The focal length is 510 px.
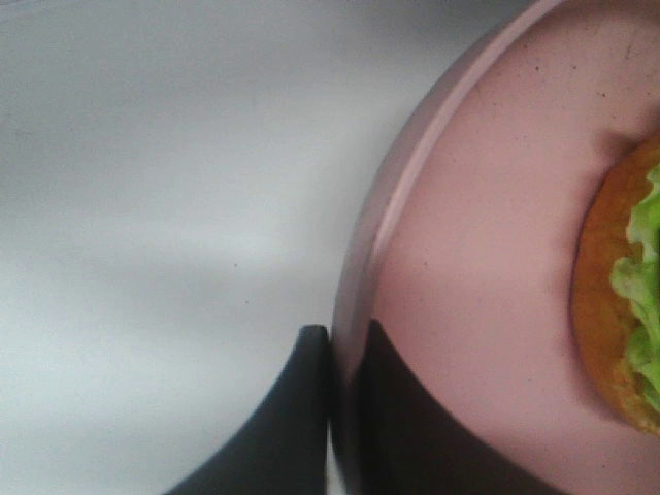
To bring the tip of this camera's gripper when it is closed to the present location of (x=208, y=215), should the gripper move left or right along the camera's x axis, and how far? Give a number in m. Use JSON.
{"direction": "left", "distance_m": 0.049}

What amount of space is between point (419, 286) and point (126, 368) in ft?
0.445

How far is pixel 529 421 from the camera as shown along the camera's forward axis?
0.144m

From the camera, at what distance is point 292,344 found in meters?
0.227

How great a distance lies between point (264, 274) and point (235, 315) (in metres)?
0.021

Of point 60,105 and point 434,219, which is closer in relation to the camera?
point 434,219

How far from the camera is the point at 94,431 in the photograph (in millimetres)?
205

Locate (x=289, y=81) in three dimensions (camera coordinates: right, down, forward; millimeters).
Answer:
(-17, -60, 212)

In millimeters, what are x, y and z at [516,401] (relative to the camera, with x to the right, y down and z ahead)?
(51, 47, 142)

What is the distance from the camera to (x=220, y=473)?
65 mm

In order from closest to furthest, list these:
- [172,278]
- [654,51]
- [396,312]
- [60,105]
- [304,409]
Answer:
[304,409] → [396,312] → [654,51] → [60,105] → [172,278]

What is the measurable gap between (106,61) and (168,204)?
56 millimetres

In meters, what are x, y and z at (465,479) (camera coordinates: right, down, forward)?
(0.016, 0.030, 0.062)

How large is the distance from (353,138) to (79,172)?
0.357 ft

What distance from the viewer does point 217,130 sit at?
0.674 ft

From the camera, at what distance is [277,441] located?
73mm

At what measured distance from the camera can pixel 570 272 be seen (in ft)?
0.495

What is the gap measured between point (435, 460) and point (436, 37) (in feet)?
0.663

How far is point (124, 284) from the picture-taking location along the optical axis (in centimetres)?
20.2

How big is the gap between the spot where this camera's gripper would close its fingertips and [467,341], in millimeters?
39

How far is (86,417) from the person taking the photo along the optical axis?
0.203 metres

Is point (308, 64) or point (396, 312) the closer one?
point (396, 312)

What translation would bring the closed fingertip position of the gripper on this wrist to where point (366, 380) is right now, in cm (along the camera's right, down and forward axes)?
(0.6, -0.4, -2.9)

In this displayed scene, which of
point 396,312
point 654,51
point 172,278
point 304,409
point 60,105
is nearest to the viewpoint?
point 304,409

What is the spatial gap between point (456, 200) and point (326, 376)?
0.191 feet

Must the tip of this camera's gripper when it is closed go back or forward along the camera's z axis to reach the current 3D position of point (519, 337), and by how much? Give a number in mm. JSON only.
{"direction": "forward", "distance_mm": 23}
